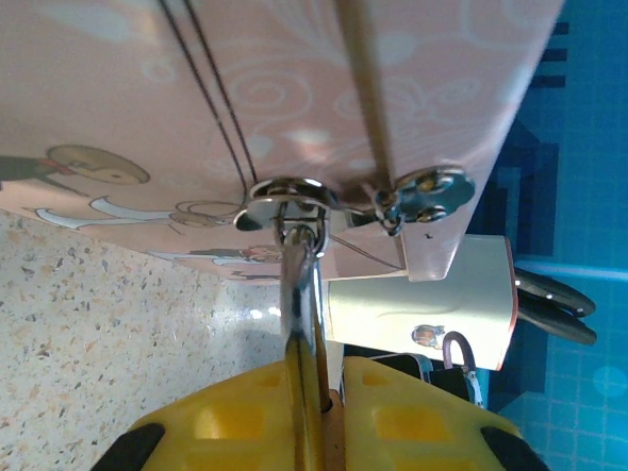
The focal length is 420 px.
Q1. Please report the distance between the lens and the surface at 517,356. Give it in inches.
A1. 24.7

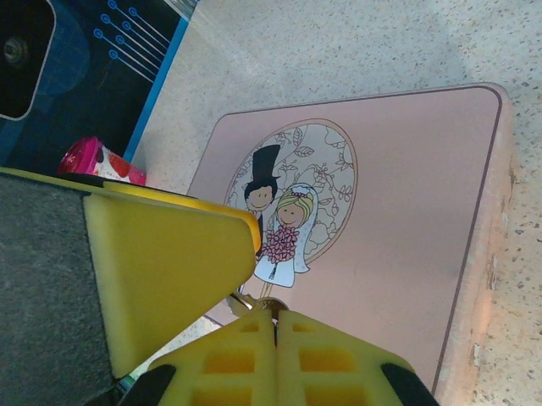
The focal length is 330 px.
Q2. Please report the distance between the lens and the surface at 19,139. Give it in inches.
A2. 22.8

